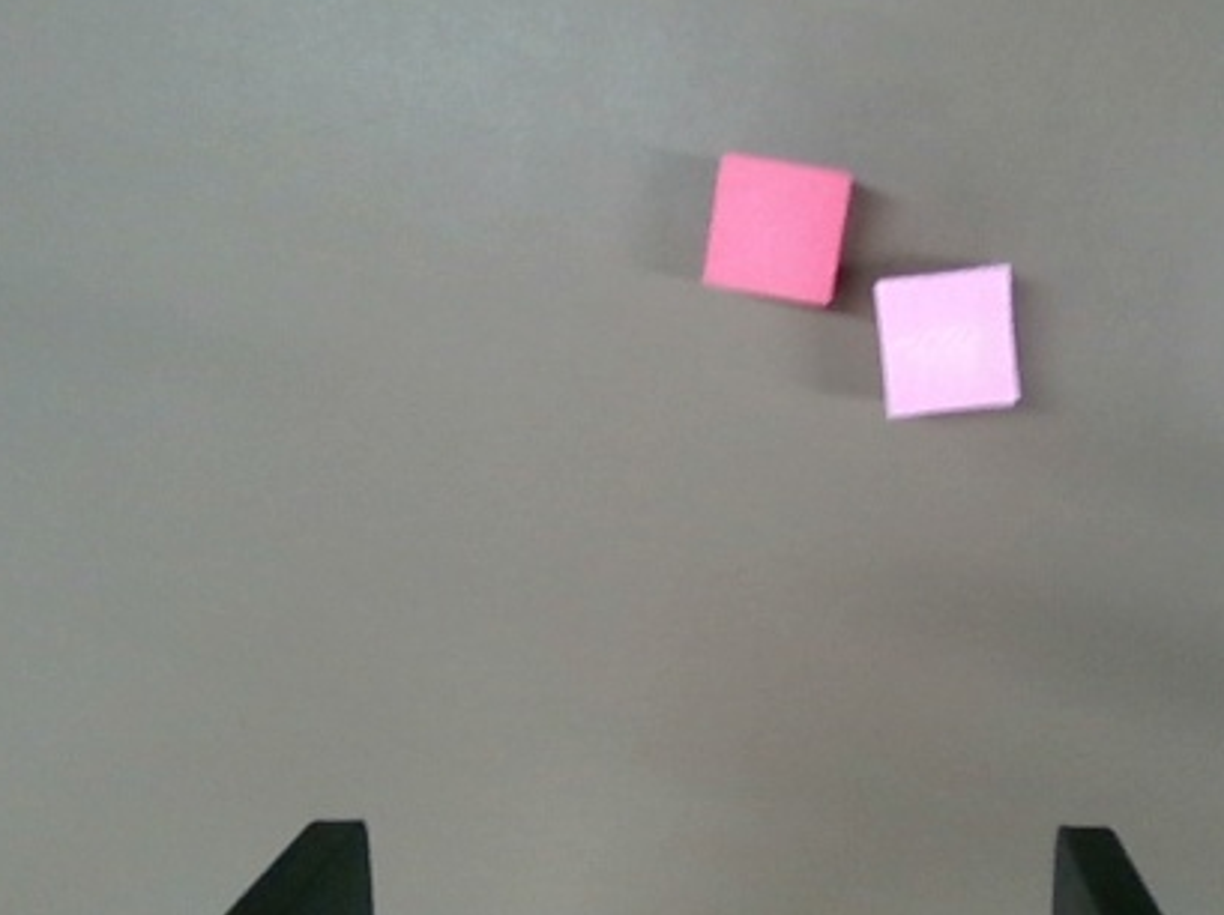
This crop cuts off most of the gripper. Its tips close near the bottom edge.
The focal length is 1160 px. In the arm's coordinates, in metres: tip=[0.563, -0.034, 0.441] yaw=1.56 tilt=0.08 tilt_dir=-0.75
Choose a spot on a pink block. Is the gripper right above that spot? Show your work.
Pink block: pixel (779, 219)
Going straight down, the gripper lands at: (814, 445)
Gap right in the picture ≈ -0.012 m
Gap up in the picture ≈ 0.113 m
Picture right, in the arm's axes = (cos(yaw), sin(yaw)) = (cos(1.56), sin(1.56)) = (0.011, 1.000)
Picture up, in the arm's axes = (-sin(yaw), cos(yaw)) = (-1.000, 0.011)
Move = gap right × picture right + gap up × picture up = -0.012 × (0.011, 1.000) + 0.113 × (-1.000, 0.011) = (-0.113, -0.011) m
New position = tip + move = (0.563, -0.034) + (-0.113, -0.011) = (0.450, -0.045) m
Distance to move = √((-0.113)² + (-0.011)²) = 0.114 m
Lined up (within 0.02 m)? 0.114 ≥ 0.02, so no
